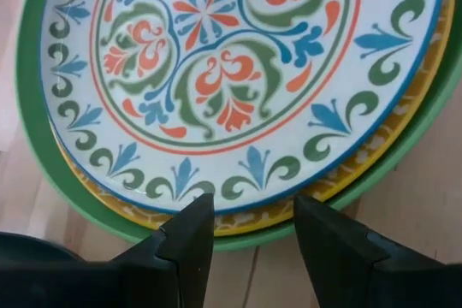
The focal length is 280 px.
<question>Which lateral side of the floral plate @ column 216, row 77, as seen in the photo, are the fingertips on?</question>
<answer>right</answer>
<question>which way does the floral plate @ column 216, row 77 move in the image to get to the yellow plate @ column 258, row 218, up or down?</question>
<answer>down</answer>
